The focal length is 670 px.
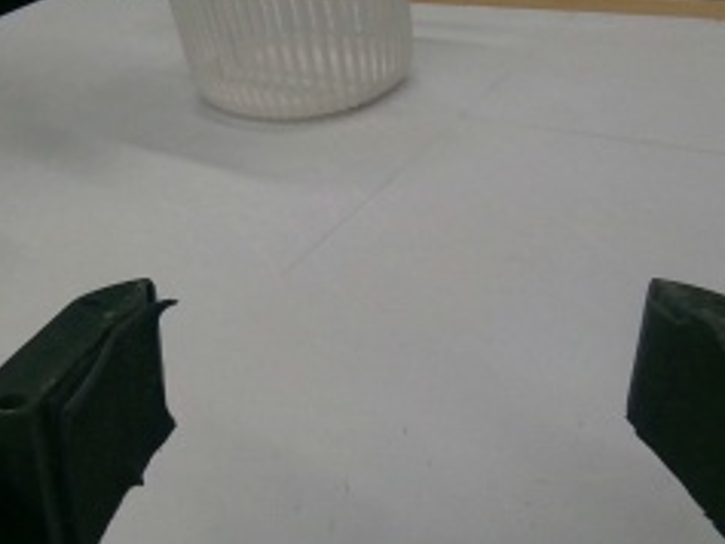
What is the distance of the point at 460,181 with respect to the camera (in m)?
0.273

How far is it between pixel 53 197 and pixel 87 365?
26.5 cm

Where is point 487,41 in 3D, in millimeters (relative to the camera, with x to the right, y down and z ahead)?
(73, -134, 394)

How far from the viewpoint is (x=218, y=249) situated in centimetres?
25.7

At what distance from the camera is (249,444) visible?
179 mm

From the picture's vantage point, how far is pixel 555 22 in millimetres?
403

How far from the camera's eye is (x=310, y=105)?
33.1 cm

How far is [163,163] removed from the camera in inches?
12.69

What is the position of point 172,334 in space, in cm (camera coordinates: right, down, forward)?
(-6.4, 2.1, 22.0)

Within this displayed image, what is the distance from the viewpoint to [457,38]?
0.403 metres

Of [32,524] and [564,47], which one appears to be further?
[564,47]

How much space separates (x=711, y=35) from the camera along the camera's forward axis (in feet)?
1.173

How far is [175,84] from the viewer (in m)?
0.409

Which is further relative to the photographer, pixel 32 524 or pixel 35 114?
pixel 35 114

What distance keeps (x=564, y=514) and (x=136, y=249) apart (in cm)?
18.9

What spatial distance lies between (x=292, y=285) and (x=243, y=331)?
0.026 meters

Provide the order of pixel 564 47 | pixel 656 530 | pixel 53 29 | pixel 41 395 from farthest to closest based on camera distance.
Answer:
1. pixel 53 29
2. pixel 564 47
3. pixel 656 530
4. pixel 41 395

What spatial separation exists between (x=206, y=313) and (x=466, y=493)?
0.111 metres

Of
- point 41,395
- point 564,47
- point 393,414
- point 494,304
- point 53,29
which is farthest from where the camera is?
point 53,29

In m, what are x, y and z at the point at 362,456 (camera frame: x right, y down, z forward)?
(0.000, 0.048, 0.172)

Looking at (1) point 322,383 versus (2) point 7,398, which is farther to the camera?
(1) point 322,383

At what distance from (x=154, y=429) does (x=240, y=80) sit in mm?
264

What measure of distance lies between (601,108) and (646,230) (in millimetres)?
98
